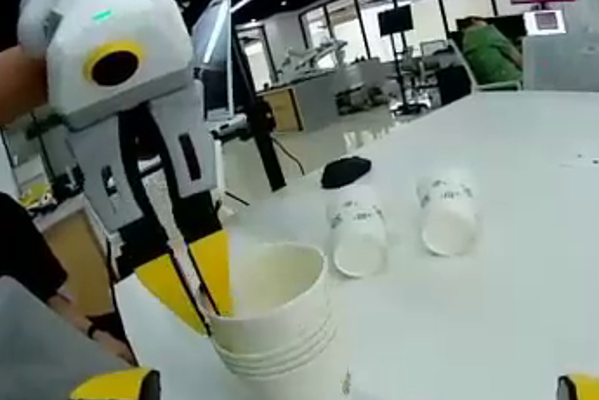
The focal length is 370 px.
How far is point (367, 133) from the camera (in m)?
4.09
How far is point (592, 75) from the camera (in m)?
0.90
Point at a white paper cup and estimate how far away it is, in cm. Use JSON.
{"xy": [356, 220], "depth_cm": 36.8}
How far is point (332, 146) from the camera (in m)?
3.80
